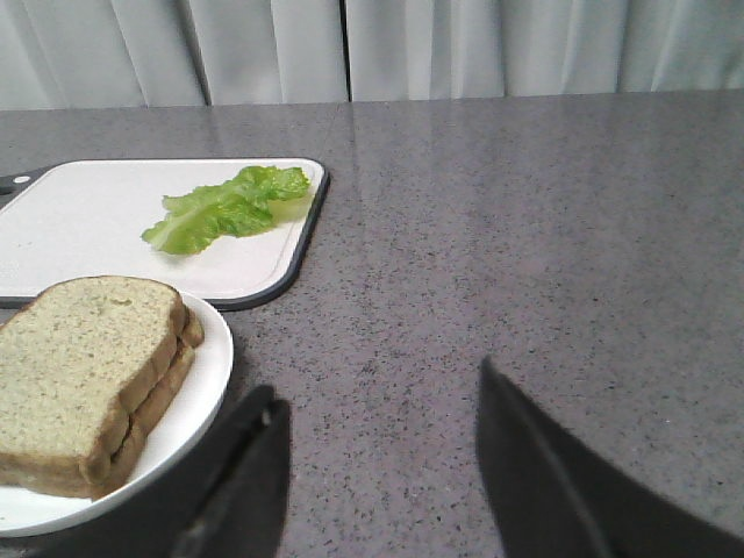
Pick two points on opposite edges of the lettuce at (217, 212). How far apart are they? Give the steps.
Actual span ≈ 14.8 cm
Edges: (144, 239), (307, 180)
Span in the image = √((307 - 144)² + (239 - 180)²) = 173 px
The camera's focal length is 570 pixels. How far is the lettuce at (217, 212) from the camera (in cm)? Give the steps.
Depth = focal length × actual span / span in the image = 570 × 14.8 / 173 = 48.8 cm
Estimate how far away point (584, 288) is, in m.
0.41
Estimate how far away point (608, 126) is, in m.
0.64
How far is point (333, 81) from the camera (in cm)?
74.8
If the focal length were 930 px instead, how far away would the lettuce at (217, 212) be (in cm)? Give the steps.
Depth = focal length × actual span / span in the image = 930 × 14.8 / 173 = 79.6 cm
